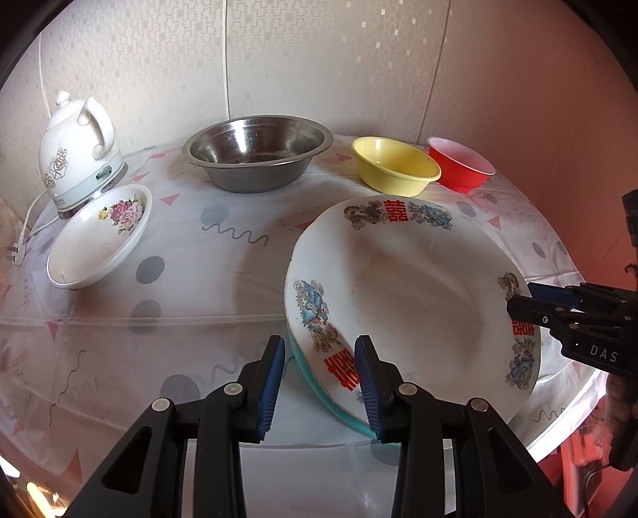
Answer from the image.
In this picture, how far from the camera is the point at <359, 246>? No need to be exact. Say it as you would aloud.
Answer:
One hundred eighty-four millimetres
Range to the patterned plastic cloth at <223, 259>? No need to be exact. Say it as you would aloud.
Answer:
One hundred ninety-three millimetres
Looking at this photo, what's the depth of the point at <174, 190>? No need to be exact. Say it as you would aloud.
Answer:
Two hundred forty-nine millimetres
